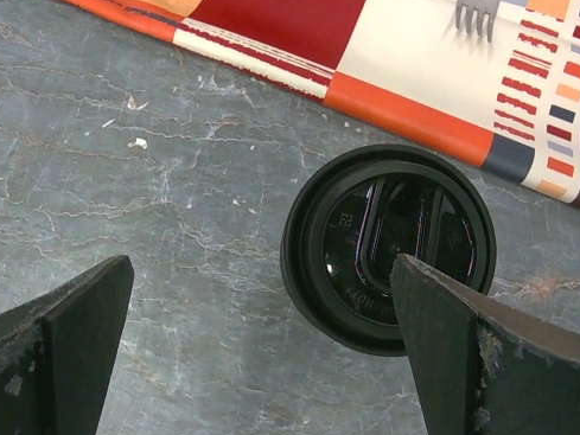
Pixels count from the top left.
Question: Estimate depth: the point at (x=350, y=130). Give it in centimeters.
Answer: Around 26.6 cm.

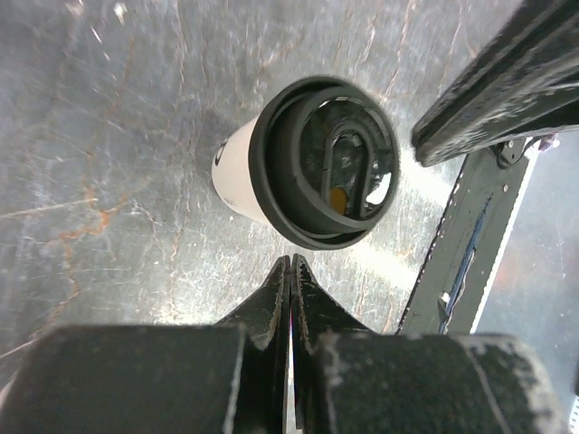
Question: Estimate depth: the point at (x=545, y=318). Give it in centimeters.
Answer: Around 52.6 cm.

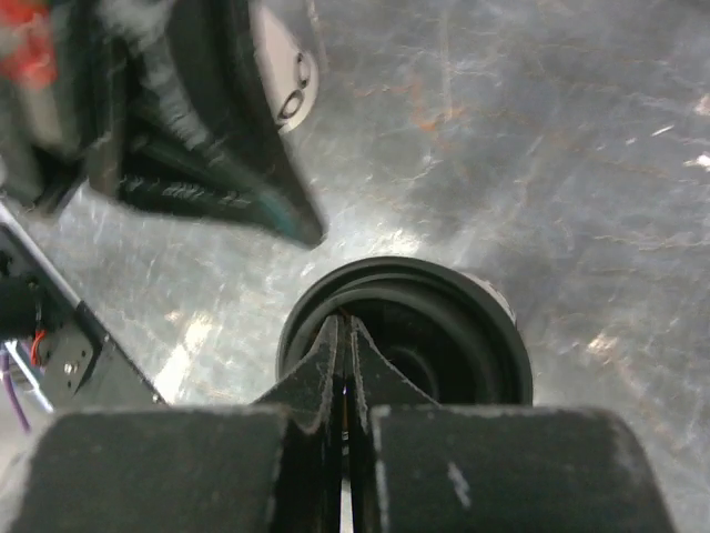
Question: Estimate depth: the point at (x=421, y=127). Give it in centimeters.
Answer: Around 25.3 cm.

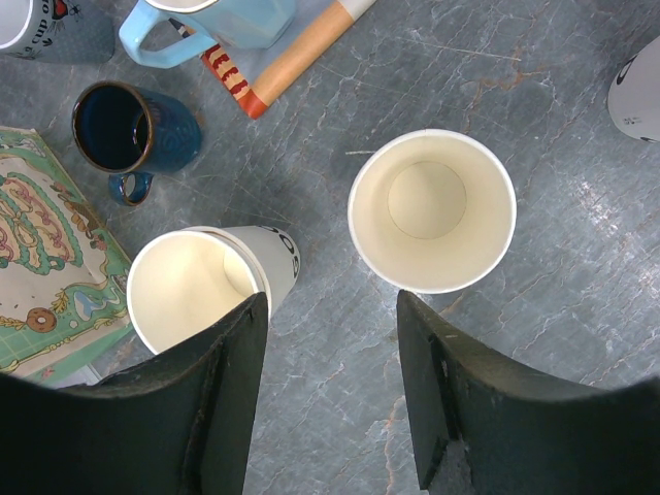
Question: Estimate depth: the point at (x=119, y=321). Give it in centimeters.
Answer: Around 33.4 cm.

